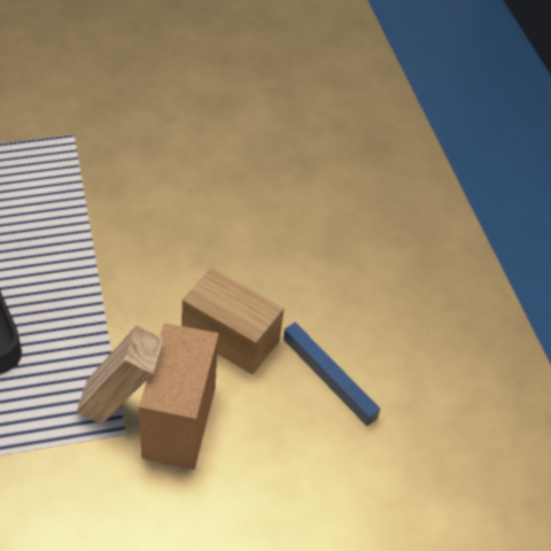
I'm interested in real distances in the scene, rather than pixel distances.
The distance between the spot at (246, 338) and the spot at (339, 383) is 11.3 centimeters.
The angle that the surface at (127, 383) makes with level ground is 90°.
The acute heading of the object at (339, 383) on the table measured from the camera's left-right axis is 51°.
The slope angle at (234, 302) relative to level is 0°.
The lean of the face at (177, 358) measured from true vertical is 90°.
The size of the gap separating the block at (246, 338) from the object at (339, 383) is 0.4 centimeters.
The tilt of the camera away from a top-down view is 39°.
